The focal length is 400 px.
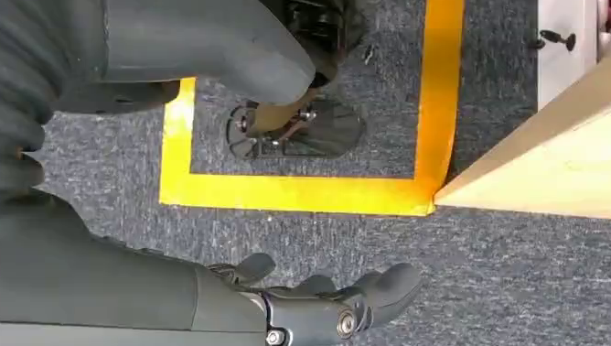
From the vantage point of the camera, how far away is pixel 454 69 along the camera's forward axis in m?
0.693

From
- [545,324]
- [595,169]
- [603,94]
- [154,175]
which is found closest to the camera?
[603,94]

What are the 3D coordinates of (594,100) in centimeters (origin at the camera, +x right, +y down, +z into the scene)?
(8.2, -2.1, 11.0)

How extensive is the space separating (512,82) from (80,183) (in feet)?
2.854

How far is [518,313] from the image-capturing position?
630 millimetres

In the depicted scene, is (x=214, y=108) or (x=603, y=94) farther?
(x=214, y=108)

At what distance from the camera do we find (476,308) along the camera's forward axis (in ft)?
2.120

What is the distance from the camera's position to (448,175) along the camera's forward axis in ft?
2.235

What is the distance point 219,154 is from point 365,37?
35.1 cm

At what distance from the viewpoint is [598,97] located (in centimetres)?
10.7

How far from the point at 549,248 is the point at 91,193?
0.882 meters

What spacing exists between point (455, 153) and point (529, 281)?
0.244 m

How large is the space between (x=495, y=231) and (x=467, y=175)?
0.382m

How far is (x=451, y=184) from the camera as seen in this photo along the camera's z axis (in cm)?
45.9

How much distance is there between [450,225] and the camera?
0.669 meters

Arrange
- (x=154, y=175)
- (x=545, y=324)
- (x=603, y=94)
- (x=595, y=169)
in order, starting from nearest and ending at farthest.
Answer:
1. (x=603, y=94)
2. (x=595, y=169)
3. (x=545, y=324)
4. (x=154, y=175)

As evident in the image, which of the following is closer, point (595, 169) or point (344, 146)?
point (595, 169)

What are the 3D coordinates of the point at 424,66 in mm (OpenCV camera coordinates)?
(211, -188, 704)

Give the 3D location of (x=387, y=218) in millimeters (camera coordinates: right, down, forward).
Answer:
(145, 81, 695)

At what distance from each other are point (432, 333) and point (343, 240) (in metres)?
0.220

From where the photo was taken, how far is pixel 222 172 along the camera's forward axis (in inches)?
30.53

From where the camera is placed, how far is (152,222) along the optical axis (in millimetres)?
803
